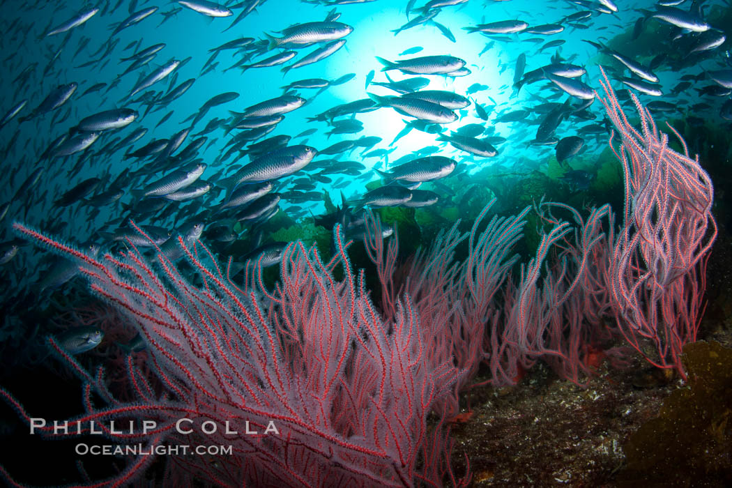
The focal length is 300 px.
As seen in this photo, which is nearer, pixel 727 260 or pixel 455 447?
pixel 455 447

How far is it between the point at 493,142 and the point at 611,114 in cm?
865

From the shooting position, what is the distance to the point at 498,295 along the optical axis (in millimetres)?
4238

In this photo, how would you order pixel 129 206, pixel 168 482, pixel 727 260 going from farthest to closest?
pixel 129 206 → pixel 727 260 → pixel 168 482

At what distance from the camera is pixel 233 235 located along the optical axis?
5.02 metres

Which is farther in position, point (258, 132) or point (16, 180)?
point (16, 180)

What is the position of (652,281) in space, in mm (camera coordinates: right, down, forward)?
(2079, 275, 2164)

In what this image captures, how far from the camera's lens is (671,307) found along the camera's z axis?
2.10m

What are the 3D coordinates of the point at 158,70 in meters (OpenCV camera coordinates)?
(-4.59, -3.83, 6.60)

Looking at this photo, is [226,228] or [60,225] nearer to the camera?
[226,228]

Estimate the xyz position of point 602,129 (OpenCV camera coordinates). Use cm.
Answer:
(713, -346, 900)

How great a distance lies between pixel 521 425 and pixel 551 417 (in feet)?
0.71

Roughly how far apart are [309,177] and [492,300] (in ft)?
20.8

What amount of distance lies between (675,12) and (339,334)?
28.6ft

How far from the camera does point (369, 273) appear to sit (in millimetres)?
4590

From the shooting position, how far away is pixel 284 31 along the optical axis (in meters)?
5.74

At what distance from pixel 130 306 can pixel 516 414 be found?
263cm

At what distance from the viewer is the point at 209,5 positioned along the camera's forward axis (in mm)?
6391

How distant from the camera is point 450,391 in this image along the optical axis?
2316 millimetres

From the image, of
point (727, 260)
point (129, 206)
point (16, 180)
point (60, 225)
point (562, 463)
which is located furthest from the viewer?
point (16, 180)

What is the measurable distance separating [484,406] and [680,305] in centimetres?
167

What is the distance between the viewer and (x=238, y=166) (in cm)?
1080

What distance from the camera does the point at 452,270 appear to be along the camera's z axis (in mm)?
3527
